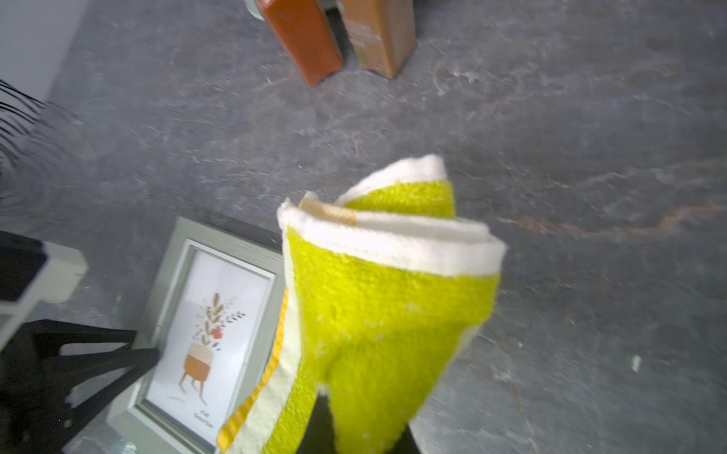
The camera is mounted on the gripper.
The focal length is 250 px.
<question>Could you work out the distance between the point at (559, 53) and the point at (91, 437) in mm?</question>
<answer>The actual distance between the point at (559, 53) and the point at (91, 437) is close to 559 mm.</answer>
<question>distance from camera to the point at (559, 53) in mm?</question>
<answer>The depth of the point at (559, 53) is 198 mm.</answer>
<question>Is it the point at (133, 256) or the point at (136, 49) that's farther from the camera?</question>
<answer>In terms of distance to the camera, between the point at (133, 256) and the point at (136, 49) the larger belongs to the point at (136, 49).</answer>
<question>Which has the lower depth value, the point at (91, 437) or the point at (569, 365)?</question>
<answer>Of the point at (91, 437) and the point at (569, 365), the lower depth value goes to the point at (569, 365).</answer>
